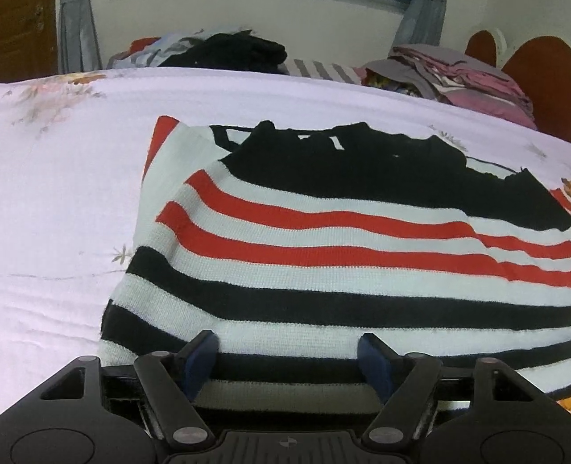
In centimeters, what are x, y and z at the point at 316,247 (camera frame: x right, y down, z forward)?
(1.8, 0.9, 19.6)

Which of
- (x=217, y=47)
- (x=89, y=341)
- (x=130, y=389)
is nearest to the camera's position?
(x=130, y=389)

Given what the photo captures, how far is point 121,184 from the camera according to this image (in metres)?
0.240

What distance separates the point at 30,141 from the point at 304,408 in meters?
0.369

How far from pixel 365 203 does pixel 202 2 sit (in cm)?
172.6

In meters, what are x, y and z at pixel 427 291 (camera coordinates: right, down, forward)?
(0.082, 0.033, 0.178)

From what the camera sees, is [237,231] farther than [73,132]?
No

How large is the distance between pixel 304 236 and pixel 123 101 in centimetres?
30.5

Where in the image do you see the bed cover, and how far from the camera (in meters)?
[34,227], 0.195 meters

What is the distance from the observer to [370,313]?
167 mm

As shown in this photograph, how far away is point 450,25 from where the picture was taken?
1.502 metres

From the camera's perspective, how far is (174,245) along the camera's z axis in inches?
6.96

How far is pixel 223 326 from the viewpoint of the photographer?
15.4cm

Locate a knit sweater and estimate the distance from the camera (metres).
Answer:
(356, 263), 0.189 metres

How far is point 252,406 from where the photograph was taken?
4.97 inches

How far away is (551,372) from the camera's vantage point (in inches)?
5.83

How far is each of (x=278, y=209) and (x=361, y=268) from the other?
2.68 inches

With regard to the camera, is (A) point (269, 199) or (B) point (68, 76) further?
(B) point (68, 76)

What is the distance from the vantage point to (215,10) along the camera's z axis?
143.6 centimetres
